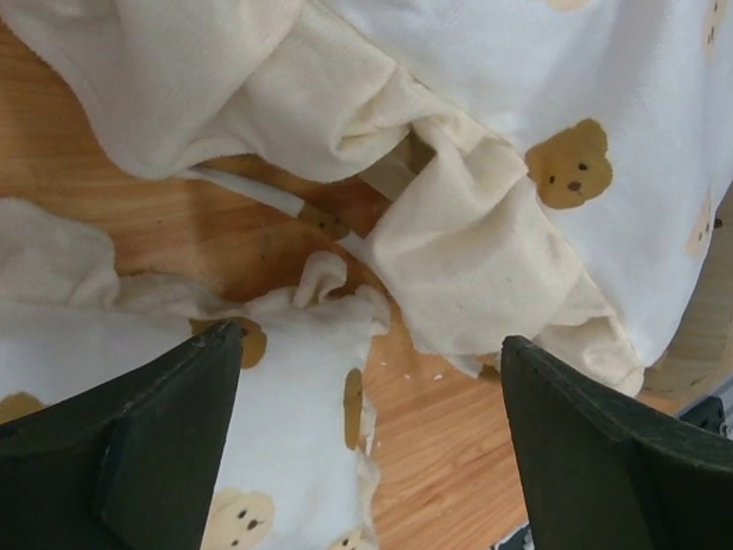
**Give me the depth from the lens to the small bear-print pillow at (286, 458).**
9.3 inches

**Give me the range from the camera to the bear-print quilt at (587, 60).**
7.4 inches

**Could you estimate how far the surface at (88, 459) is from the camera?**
2.8 inches

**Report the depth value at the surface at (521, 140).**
8.6 inches

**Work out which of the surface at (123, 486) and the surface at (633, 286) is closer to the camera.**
The surface at (123, 486)

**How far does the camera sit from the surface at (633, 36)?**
7.1 inches

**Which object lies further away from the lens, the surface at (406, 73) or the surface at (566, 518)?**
The surface at (406, 73)

